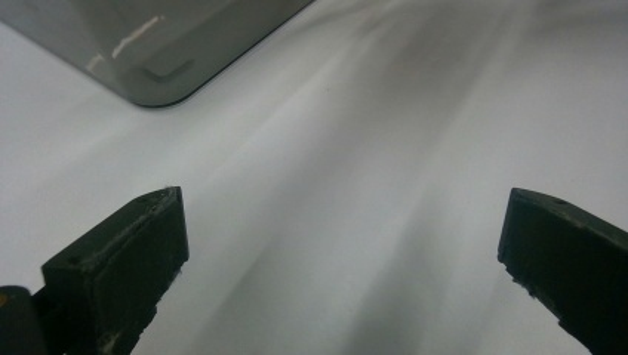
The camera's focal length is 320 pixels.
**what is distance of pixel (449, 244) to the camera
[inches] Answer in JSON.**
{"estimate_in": 5.3}

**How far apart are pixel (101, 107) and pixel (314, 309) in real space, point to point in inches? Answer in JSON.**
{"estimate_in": 5.7}

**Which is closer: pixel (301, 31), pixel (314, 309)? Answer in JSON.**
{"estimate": "pixel (314, 309)"}

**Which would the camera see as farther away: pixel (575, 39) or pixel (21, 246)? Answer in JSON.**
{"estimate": "pixel (575, 39)"}

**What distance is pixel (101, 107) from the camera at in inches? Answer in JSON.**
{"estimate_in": 6.4}

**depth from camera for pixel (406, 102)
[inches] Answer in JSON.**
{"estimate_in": 6.9}

